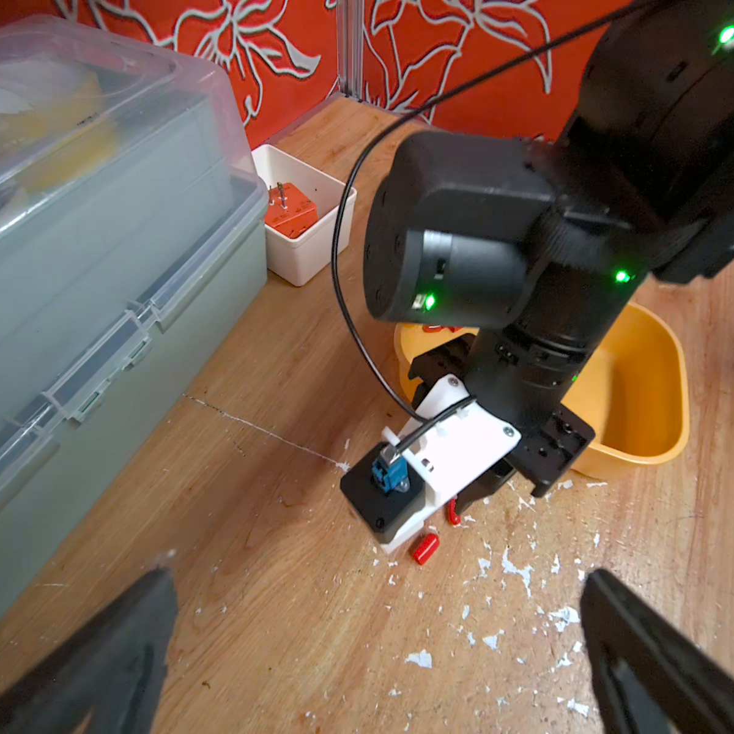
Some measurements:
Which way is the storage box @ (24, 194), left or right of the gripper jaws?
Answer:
That's left.
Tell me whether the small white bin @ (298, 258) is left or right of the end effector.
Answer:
Left for the small white bin @ (298, 258).
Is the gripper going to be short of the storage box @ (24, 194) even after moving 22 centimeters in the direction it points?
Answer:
no
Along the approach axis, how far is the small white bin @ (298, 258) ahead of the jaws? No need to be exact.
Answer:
0.36 meters or so.
